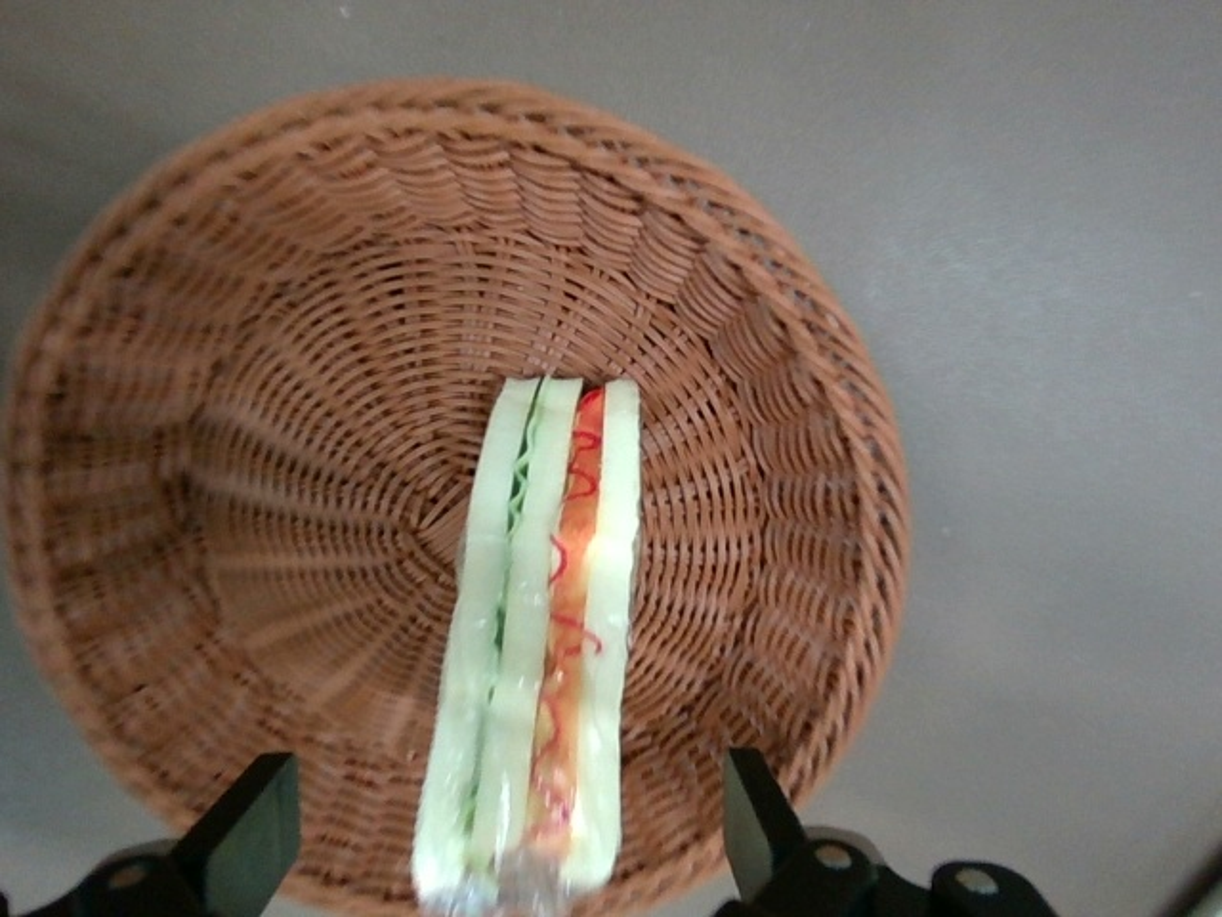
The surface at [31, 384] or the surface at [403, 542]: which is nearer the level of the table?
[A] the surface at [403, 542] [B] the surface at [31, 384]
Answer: [A]
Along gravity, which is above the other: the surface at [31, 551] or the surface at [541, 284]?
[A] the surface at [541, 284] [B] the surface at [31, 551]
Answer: [B]
